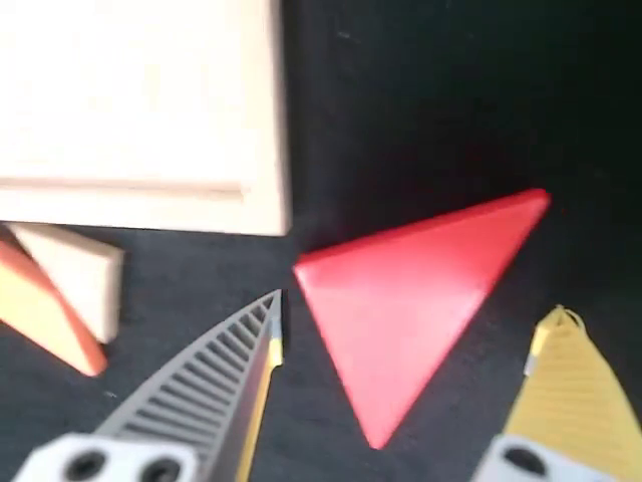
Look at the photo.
Q1. Which is further off, the black table at (451, 100) or the spot at (241, 413)?
A1. black table at (451, 100)

Q2. Can you tell if the spot at (562, 220) is more than 1.9in away from the camera? Write 1 for yes and 0 for no.
A2. 1

Q3. Need depth of the square wooden tray at (263, 151) from the camera. Measure in inches. Just the number.
A3. 4.8

Q4. In this picture, how far from the camera is the spot at (131, 254)? Measure in inches. Just the number.
A4. 6.1

